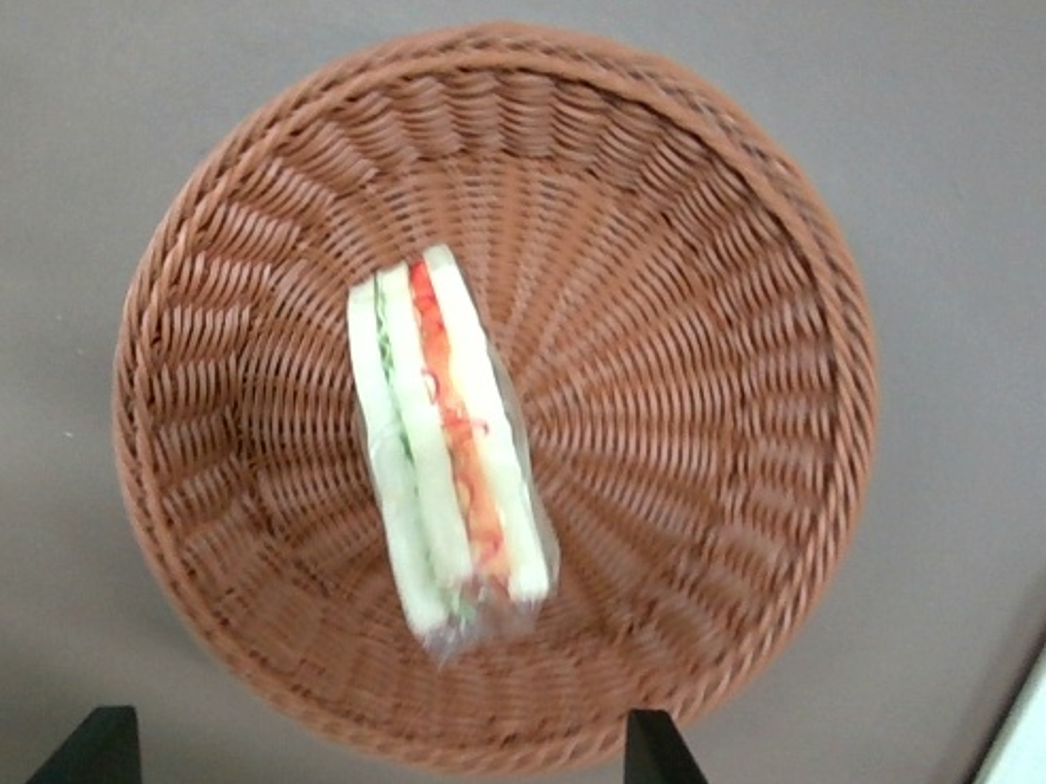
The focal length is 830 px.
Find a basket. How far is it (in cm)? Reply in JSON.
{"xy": [723, 258], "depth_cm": 32.8}
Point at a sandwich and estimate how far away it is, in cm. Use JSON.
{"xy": [445, 449], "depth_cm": 27.0}
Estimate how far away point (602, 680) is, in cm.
35.7
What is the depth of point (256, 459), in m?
0.36
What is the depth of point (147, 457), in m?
0.32
